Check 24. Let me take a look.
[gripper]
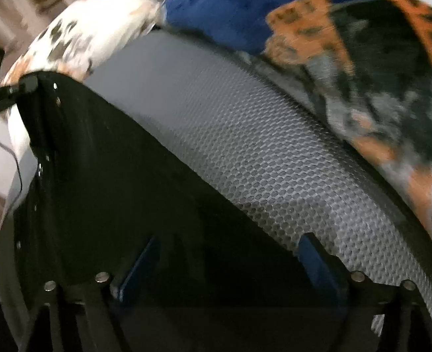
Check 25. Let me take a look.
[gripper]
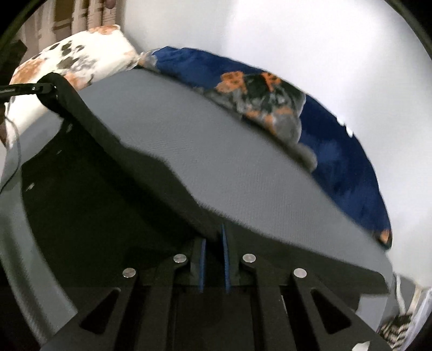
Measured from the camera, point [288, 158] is 34.4 cm away.
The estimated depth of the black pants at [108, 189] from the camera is 16.8 cm.
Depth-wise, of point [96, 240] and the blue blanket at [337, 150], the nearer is point [96, 240].
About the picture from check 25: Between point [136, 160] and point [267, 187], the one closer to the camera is point [136, 160].
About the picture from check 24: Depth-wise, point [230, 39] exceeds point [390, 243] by 7.7 cm.
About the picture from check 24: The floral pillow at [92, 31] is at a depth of 35.1 cm.
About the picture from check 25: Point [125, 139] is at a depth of 29.0 cm.
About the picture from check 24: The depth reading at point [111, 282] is 6.8 cm.
